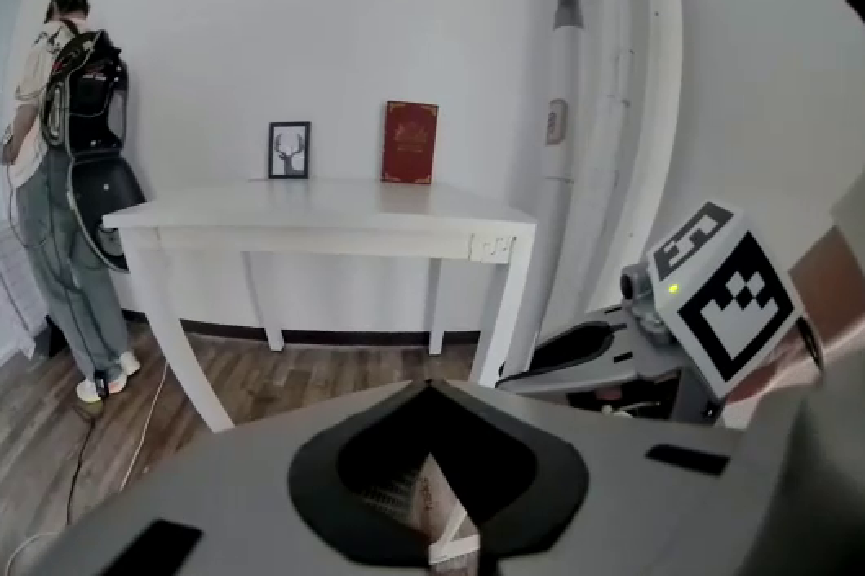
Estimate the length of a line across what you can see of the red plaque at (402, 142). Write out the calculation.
Actual span ≈ 17.8 cm
Edge pixels: (382, 141), (434, 144)
Span in pixels = √((434 - 382)² + (144 - 141)²) = 52 px
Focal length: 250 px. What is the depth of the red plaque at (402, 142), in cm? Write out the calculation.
Distance = focal length × actual span / span in pixels = 250 × 17.8 / 52 = 85.6 cm
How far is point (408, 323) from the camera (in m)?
1.094
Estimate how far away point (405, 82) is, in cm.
74.7
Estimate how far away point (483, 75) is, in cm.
76.4
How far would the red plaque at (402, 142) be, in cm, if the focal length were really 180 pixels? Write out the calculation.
Distance = focal length × actual span / span in pixels = 180 × 17.8 / 52 = 61.6 cm
